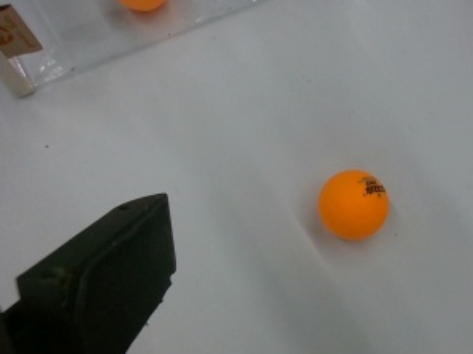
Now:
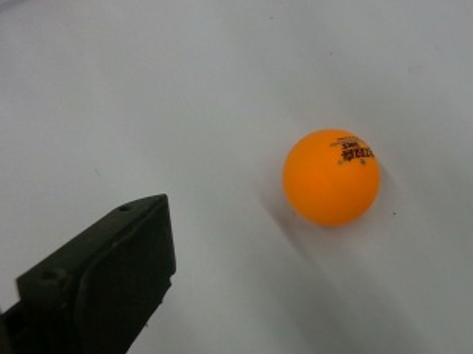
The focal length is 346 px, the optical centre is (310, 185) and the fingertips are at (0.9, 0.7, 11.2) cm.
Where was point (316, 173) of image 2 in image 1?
[346, 201]
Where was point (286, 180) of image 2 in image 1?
[322, 204]
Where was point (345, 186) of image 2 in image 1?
[365, 211]
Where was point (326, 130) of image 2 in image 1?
[353, 170]
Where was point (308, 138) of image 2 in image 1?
[340, 175]
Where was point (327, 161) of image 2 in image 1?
[355, 192]
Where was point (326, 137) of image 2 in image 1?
[353, 175]
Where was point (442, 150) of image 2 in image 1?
[433, 190]
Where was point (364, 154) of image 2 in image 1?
[380, 190]
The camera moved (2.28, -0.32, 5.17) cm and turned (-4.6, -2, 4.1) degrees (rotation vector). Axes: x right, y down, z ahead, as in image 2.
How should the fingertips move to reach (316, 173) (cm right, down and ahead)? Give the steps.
In image 1: (346, 201)
Lens distortion: small
Corrected for the turn = (346, 201) rotated by (4.6, 2, -4.1) degrees = (358, 170)
Parallax in x = 358 − 316 = 42 px
Pixels from centre = 358 − 310 = 48 px
Depth = (focal length × move right − pixels from centre × move ahead) / parallax = (346 × 2.28 − 48 × 5.17) / 42 = (788.88 − 248.16) / 42 = 540.72 / 42 = 12.9 cm
Right of the camera = (x − centre x) × depth / focal length = (316 − 310) × 12.9 / 346 = 0.2 cm
Down from the camera = (y − centre y) × depth / focal length = (173 − 185) × 12.9 / 346 = -0.4 cm
Offset = (right, down, depth) − fingertips = (0.2, -0.4, 12.9) − (0.9, 0.7, 11.2) = (-0.7, -1.1, 1.7) cm
Would the fingertips close on that exact spot? no
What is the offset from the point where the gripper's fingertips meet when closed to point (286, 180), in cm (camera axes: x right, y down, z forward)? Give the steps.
In image 1: (322, 204)
Lens distortion: small
Corrected for the turn = (322, 204) rotated by (4.6, 2, -4.1) degrees = (334, 175)
Parallax in x = 334 − 286 = 48 px
Pixels from centre = 334 − 310 = 24 px
Depth = (focal length × move right − pixels from centre × move ahead) / parallax = (346 × 2.28 − 24 × 5.17) / 48 = (788.88 − 124.08) / 48 = 664.8 / 48 = 13.8 cm
Right of the camera = (x − centre x) × depth / focal length = (286 − 310) × 13.8 / 346 = -1.0 cm
Down from the camera = (y − centre y) × depth / focal length = (180 − 185) × 13.8 / 346 = -0.2 cm
Offset = (right, down, depth) − fingertips = (-1.0, -0.2, 13.8) − (0.9, 0.7, 11.2) = (-1.9, -0.9, 2.6) cm
Would the fingertips close on that exact spot? no
